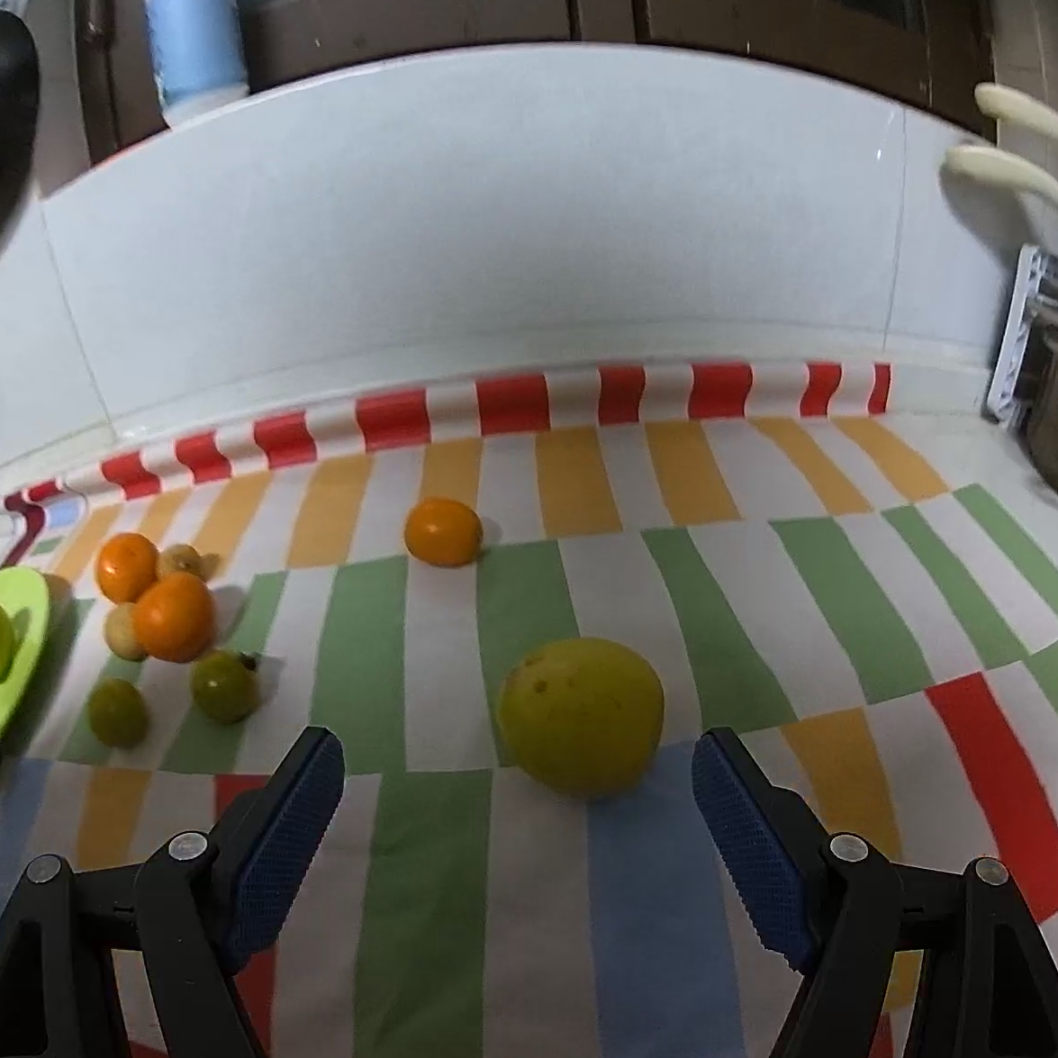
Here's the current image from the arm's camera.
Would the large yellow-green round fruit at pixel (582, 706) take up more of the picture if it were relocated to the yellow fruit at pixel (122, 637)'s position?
no

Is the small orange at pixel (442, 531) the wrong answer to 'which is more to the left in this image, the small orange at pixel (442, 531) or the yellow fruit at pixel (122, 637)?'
yes

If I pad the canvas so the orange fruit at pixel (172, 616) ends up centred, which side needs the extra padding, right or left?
left

